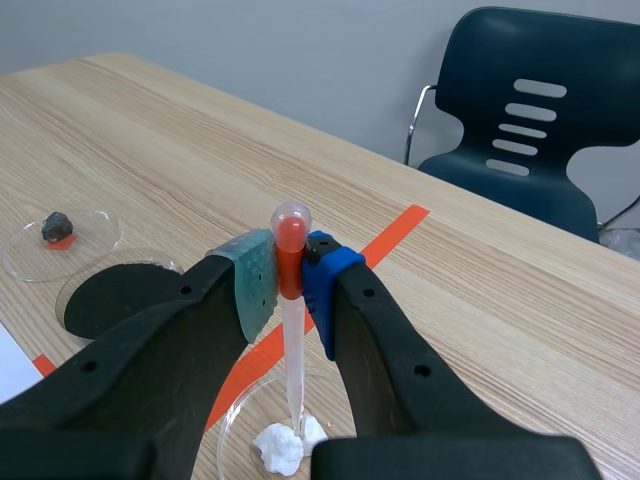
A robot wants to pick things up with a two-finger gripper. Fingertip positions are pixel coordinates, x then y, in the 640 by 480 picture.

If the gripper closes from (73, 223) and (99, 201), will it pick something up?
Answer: No

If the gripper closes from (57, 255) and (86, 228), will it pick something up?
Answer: No

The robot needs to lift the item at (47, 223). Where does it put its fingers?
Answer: [[38, 232], [79, 237]]

